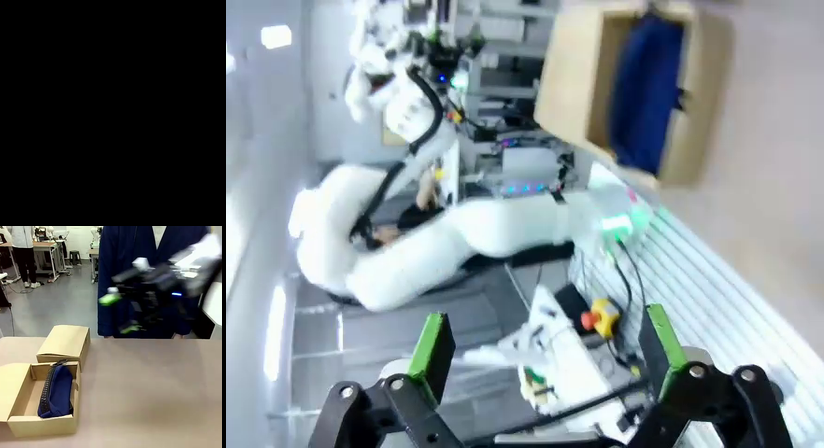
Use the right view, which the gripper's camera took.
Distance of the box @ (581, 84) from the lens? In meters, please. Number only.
0.517
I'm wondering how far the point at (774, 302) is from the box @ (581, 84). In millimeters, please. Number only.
433
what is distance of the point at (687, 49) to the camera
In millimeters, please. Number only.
319
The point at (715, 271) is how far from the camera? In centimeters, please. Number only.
57.5
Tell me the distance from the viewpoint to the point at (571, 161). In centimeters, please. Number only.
254.8
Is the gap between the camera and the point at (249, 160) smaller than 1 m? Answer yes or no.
no
